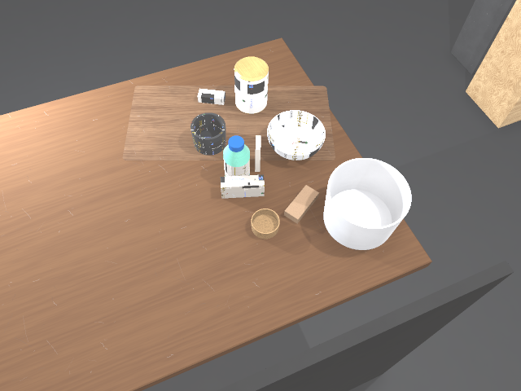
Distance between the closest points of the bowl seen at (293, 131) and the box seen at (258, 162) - 22 mm
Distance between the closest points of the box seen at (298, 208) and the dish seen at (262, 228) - 18 mm
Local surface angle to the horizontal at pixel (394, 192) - 86 degrees
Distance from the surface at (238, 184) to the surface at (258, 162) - 71 mm
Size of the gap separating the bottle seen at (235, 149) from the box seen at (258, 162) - 12 mm
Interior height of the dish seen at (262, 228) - 20 mm
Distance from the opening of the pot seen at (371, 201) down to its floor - 97 mm
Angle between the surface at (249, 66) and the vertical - 90 degrees
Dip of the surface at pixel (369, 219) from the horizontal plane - 0 degrees
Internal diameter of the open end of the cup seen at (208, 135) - 64 mm
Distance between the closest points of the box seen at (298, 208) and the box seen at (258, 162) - 101 mm
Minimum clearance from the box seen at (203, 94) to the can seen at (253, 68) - 25 mm
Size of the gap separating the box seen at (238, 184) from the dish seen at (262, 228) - 42 mm
